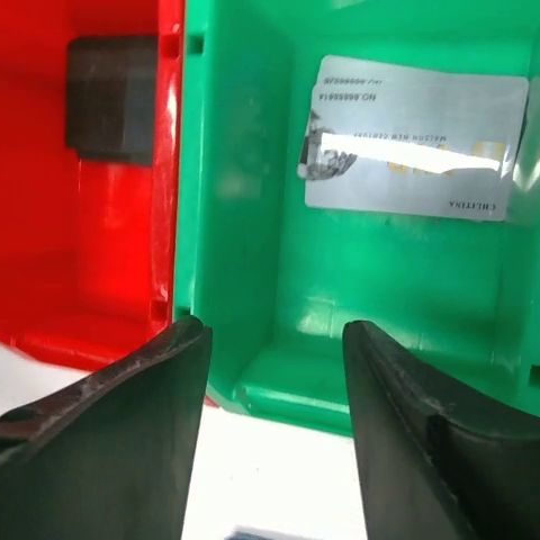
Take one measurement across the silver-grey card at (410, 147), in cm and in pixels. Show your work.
True span ~ 6.1 cm
Edges: (403, 214), (420, 68)
Span in pixels = sqrt((420 - 403)**2 + (214 - 68)**2) = 147 px
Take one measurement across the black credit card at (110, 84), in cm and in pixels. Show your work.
True span ~ 6.0 cm
Edges: (107, 160), (113, 36)
Span in pixels = sqrt((113 - 107)**2 + (160 - 36)**2) = 124 px
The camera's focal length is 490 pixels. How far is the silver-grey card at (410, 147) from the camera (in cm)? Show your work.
Distance from the camera = focal length * true span / span in pixels = 490 * 6.1 / 147 = 20.3 cm
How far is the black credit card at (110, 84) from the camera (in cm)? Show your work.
Distance from the camera = focal length * true span / span in pixels = 490 * 6.0 / 124 = 23.7 cm
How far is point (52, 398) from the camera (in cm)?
8.4
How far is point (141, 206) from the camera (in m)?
0.26
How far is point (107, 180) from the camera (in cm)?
26.2
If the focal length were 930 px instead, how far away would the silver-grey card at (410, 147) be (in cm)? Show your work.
Distance from the camera = focal length * true span / span in pixels = 930 * 6.1 / 147 = 38.6 cm
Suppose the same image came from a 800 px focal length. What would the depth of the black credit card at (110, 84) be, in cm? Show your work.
Distance from the camera = focal length * true span / span in pixels = 800 * 6.0 / 124 = 38.7 cm
